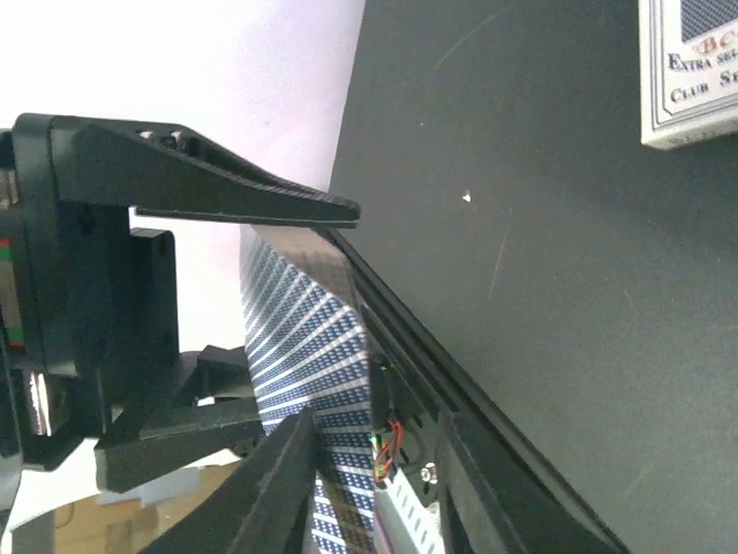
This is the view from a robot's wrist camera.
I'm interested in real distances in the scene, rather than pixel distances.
Distance, the spot at pixel [171, 52] to the spot at pixel [145, 447]? Roughly is fine.
Answer:
47 centimeters
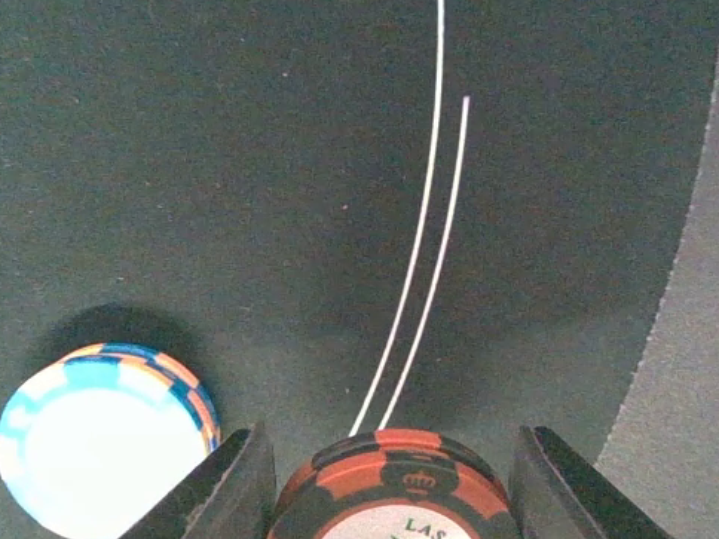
Distance, the spot at pixel [559, 379] to the spot at pixel [379, 441]? Roughly is fine.
Answer:
5 centimeters
